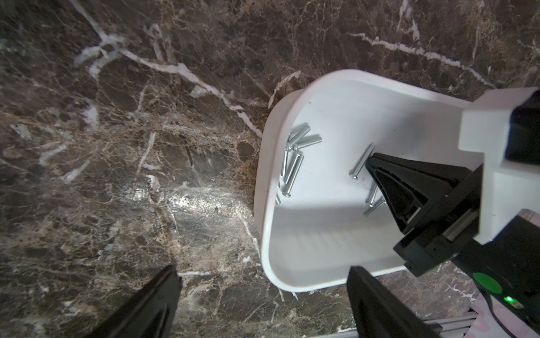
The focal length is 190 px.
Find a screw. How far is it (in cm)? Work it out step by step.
Pixel: (295, 169)
Endpoints: (285, 196), (300, 153)
Apparent size = sqrt((300 - 285)^2 + (196 - 153)^2) = 46 px
Real size: about 4.5 cm
Depth = focal length * real size / apparent size = 190 * 4.5 / 46 = 18.6 cm
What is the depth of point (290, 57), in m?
0.163
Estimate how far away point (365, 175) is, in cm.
23.2
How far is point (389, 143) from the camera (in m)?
0.228
